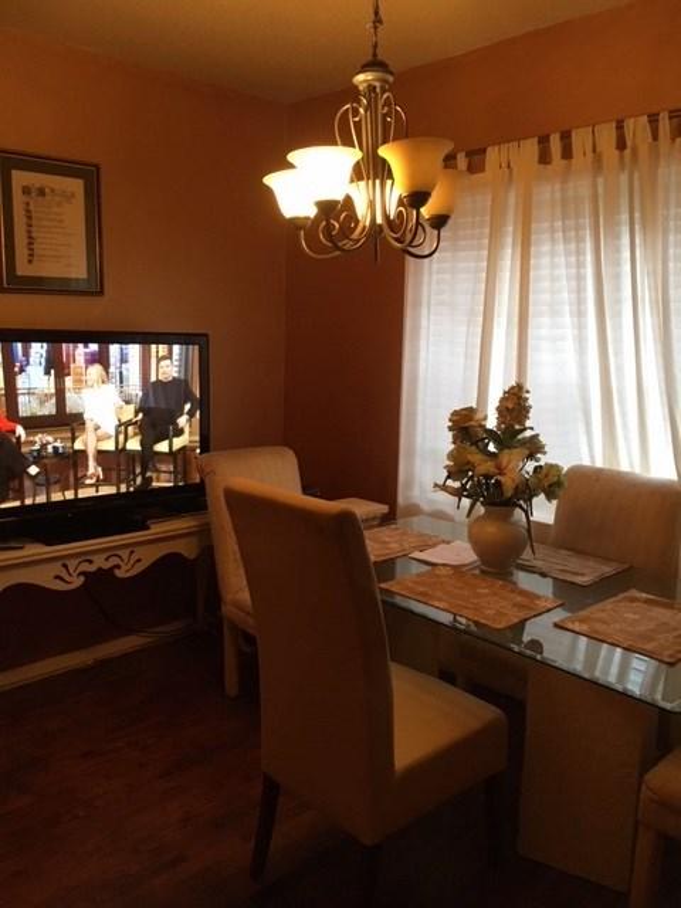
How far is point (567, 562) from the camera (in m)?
2.342
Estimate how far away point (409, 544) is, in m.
2.568
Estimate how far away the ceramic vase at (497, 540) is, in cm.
226.6
